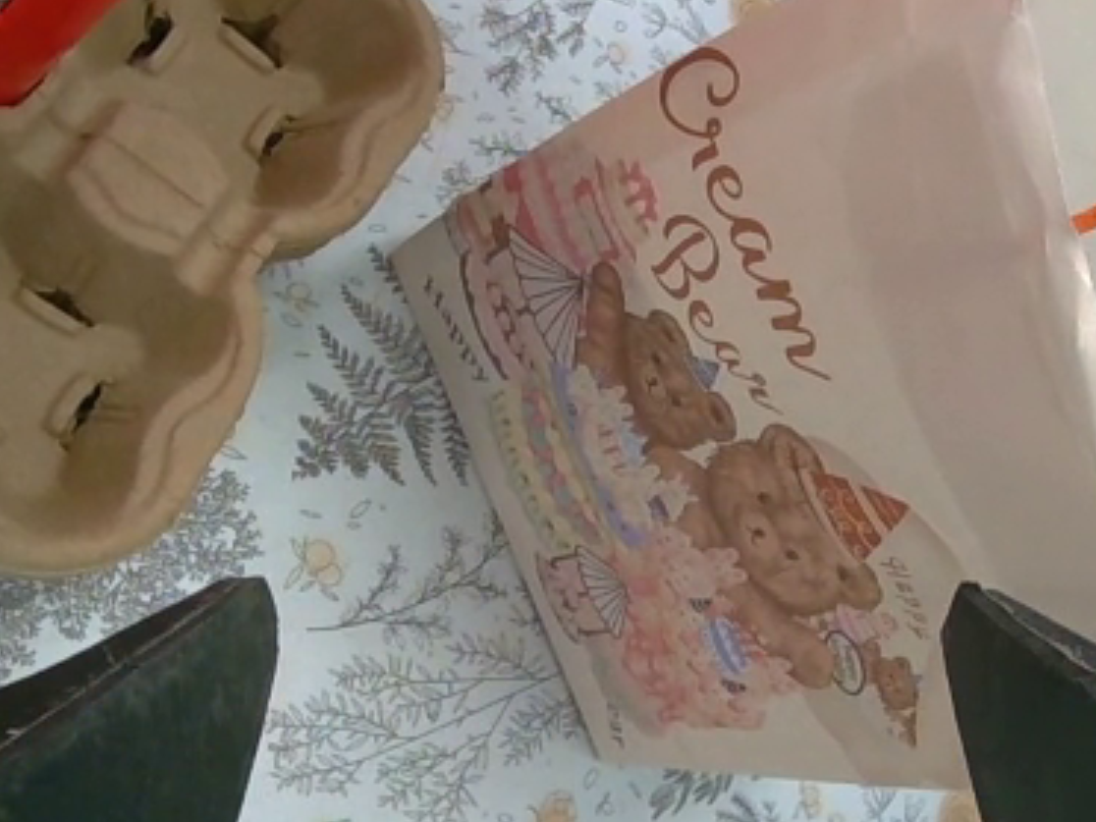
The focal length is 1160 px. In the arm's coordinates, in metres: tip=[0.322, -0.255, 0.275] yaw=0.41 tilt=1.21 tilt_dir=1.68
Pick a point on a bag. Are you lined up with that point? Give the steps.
Bag: pixel (794, 360)
Where the gripper would land if lowered straight down: (96, 679)
Error right in the image ≈ 0.104 m
Error up in the image ≈ 0.073 m
Image right, in the arm's axes = (cos(yaw), sin(yaw)) = (cos(0.41), sin(0.41)) = (0.917, 0.399)
Image up, in the arm's axes = (-sin(yaw), cos(yaw)) = (-0.399, 0.917)
Move = error right × image right + error up × image up = 0.104 × (0.917, 0.399) + 0.073 × (-0.399, 0.917) = (0.066, 0.108) m
Goal = tip + move = (0.322, -0.255) + (0.066, 0.108) = (0.388, -0.147) m
Length of the move = √(0.066² + 0.108²) = 0.127 m
Lined up (within 0.02 m)? 0.127 ≥ 0.02, so no
